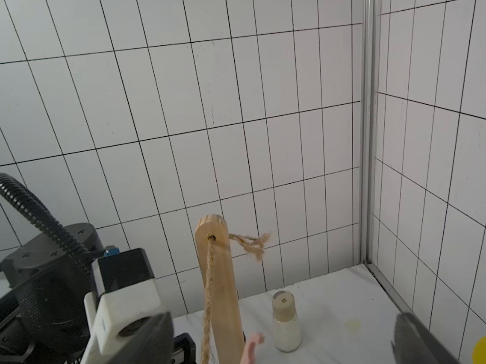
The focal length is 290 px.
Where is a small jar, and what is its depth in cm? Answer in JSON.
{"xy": [287, 331], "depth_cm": 60.8}
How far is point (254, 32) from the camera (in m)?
0.605
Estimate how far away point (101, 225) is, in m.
0.641
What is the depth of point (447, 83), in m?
0.489
